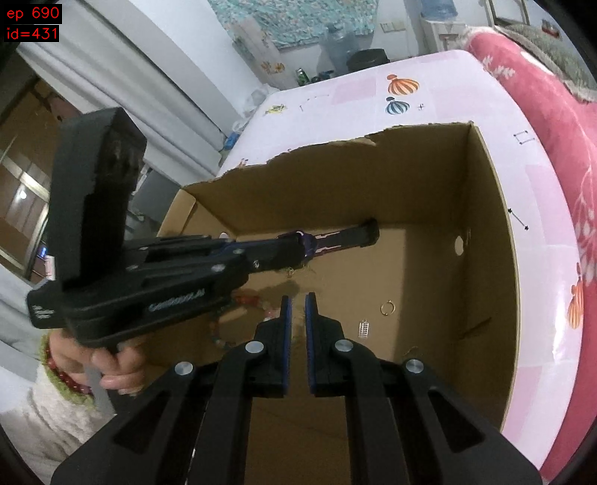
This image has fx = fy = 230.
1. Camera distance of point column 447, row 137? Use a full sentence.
From the lens, point column 447, row 137 is about 109mm away.
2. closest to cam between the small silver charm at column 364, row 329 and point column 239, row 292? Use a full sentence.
Checking the small silver charm at column 364, row 329 against point column 239, row 292, the one with less depth is the small silver charm at column 364, row 329.
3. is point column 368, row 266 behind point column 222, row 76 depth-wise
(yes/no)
No
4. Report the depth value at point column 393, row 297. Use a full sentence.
The estimated depth of point column 393, row 297 from the camera is 184mm.
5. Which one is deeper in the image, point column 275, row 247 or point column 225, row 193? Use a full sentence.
Of point column 225, row 193 and point column 275, row 247, the more remote from the camera is point column 225, row 193.
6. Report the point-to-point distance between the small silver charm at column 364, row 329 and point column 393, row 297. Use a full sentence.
The direct distance between the small silver charm at column 364, row 329 and point column 393, row 297 works out to 38mm.
